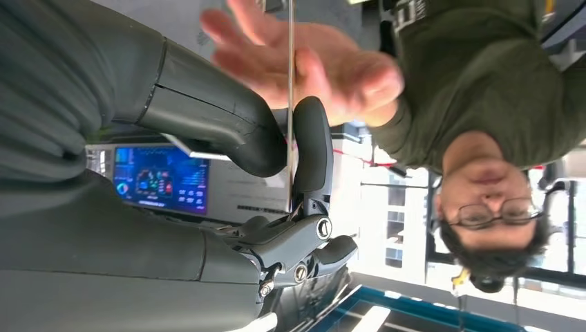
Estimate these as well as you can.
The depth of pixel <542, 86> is 51.1 centimeters.
